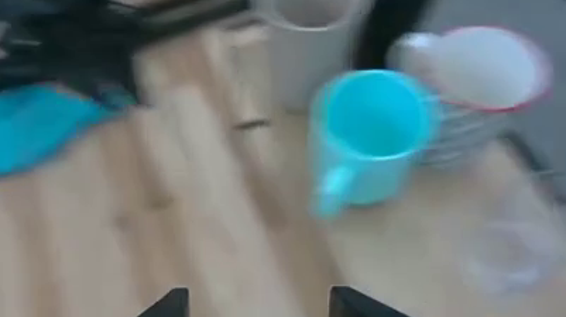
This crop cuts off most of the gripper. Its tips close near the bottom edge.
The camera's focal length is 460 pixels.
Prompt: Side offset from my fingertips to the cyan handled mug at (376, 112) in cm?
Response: right 12.4 cm

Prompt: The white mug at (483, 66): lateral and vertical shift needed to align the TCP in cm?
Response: right 19.2 cm, up 4.7 cm

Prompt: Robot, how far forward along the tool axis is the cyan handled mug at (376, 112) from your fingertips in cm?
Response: 29.9 cm

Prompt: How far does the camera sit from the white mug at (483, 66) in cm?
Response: 34.6 cm

